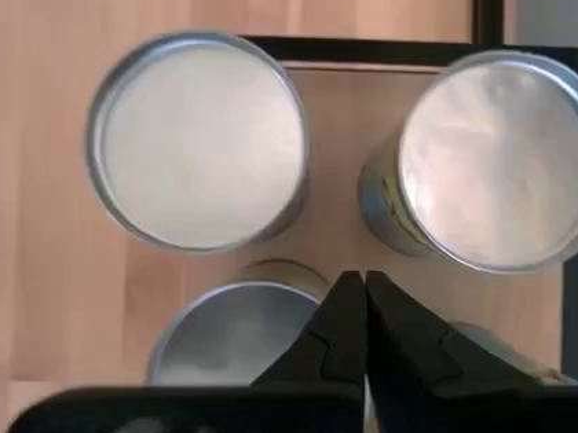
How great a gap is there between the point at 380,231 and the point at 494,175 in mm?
91

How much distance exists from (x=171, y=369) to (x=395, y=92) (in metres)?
0.170

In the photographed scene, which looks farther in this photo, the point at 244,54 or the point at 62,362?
the point at 62,362

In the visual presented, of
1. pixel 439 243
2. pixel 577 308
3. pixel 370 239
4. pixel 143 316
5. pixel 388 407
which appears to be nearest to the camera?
pixel 388 407

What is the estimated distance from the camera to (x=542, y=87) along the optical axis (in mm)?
136

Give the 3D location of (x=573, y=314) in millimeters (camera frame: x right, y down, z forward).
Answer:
(469, 161, 706)

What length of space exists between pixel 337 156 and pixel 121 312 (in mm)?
250

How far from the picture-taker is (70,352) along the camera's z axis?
1.254 feet

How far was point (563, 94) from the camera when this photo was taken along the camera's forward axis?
5.36 inches

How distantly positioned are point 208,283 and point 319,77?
212mm

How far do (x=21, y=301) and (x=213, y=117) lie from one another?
33.2 centimetres

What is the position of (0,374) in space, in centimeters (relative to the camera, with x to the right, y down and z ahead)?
(-24.1, 13.3, 38.4)

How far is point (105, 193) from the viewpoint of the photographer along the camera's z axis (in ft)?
0.469

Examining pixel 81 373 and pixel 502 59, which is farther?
pixel 81 373

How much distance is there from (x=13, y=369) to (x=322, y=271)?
30.9cm

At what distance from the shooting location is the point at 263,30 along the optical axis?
38.6 cm

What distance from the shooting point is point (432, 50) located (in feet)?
0.654

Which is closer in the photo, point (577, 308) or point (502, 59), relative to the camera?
point (502, 59)

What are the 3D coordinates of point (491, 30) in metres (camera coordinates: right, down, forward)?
(0.168, -0.153, 0.361)

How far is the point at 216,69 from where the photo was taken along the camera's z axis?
5.65 inches

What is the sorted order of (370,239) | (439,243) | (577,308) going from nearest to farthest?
(439,243) → (370,239) → (577,308)

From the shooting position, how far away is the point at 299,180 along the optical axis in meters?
0.139

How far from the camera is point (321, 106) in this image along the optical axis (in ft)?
0.763
